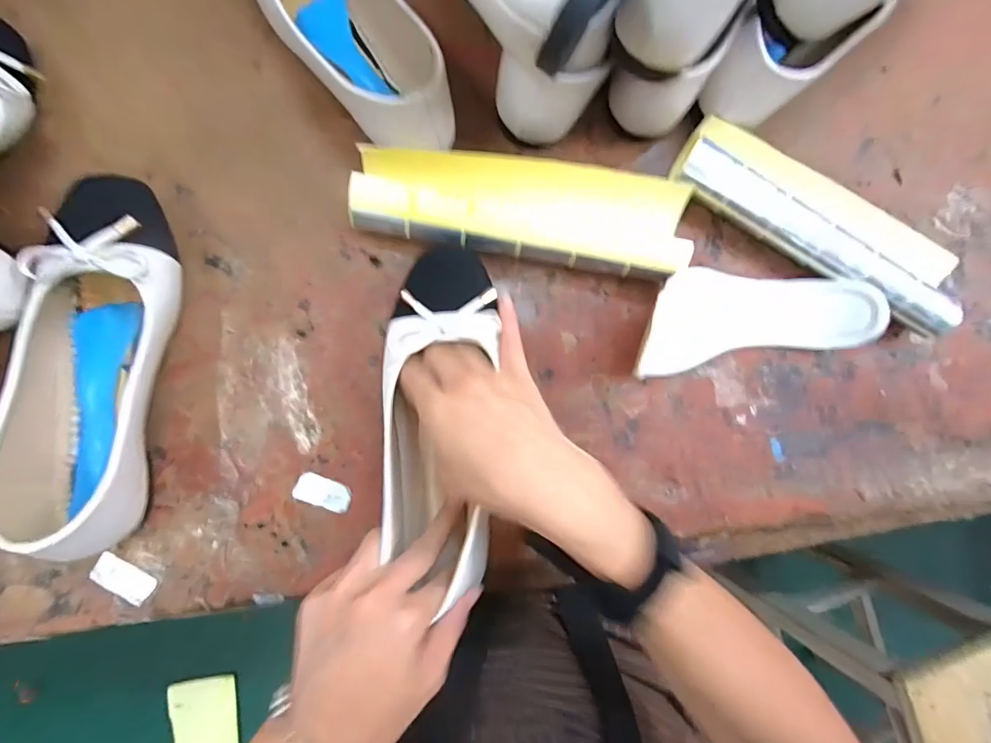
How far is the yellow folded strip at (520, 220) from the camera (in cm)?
33.8
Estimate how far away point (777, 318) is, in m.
0.34
